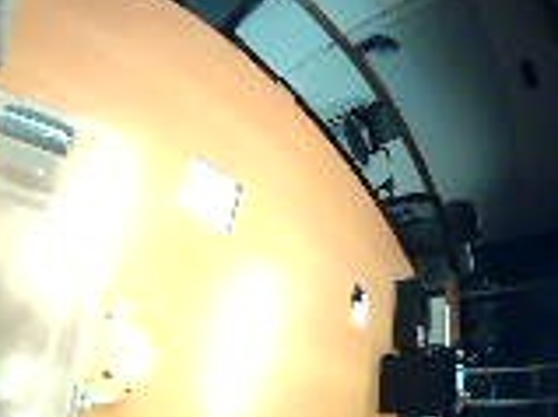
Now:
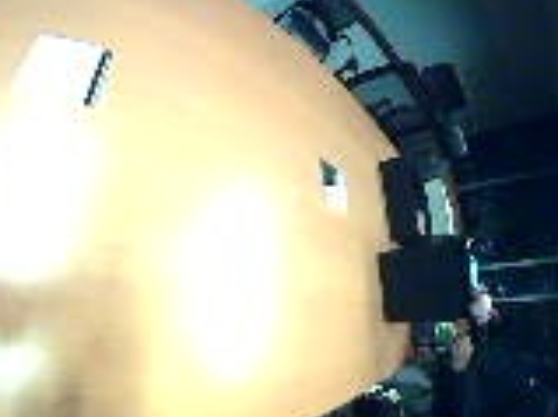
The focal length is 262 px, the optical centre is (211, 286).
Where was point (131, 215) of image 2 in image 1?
[240, 323]
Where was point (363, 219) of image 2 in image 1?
[376, 331]
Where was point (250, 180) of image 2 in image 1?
[308, 302]
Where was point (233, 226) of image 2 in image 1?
[293, 336]
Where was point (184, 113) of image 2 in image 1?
[278, 248]
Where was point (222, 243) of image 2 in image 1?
[285, 348]
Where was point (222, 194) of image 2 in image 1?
[291, 312]
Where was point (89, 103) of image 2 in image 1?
[225, 233]
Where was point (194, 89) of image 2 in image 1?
[286, 227]
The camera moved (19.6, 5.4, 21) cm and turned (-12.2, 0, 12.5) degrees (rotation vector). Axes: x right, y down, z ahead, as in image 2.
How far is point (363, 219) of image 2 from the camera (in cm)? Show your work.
Match in image 1: (376, 331)
Lens distortion: too large to triangulate
Depth by eye ≈ 87.1 cm
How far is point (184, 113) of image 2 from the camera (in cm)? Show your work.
Match in image 1: (278, 248)
Lens distortion: too large to triangulate
Depth by eye ≈ 46.4 cm
